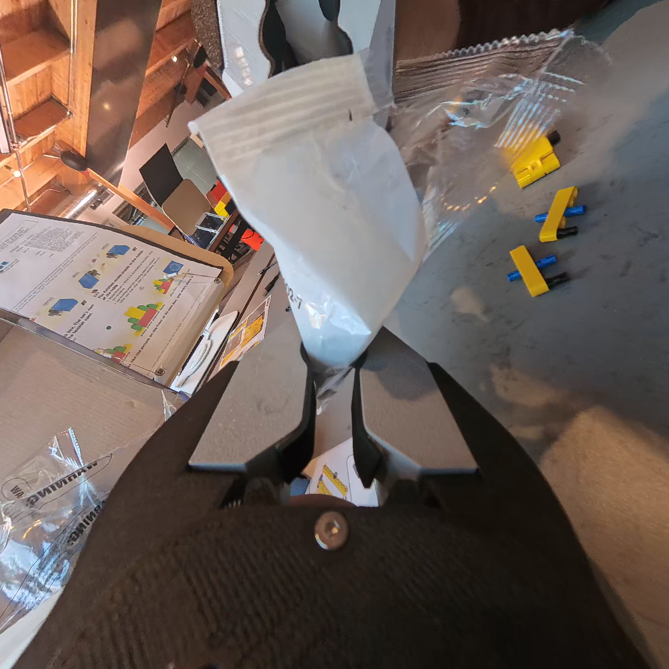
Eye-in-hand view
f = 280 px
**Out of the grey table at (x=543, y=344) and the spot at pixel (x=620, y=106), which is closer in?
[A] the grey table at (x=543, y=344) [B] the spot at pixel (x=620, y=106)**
A

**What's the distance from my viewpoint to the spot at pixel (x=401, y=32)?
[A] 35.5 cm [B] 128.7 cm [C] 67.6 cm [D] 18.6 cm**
D

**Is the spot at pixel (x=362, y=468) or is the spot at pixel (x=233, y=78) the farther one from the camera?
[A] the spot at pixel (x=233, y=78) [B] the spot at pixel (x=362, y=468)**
A

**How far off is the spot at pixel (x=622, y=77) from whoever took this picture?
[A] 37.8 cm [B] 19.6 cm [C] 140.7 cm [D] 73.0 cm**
B

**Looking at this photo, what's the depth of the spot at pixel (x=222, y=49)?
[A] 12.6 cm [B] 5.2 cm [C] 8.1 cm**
A

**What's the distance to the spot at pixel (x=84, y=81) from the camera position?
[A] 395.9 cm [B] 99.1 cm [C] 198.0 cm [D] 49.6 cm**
A

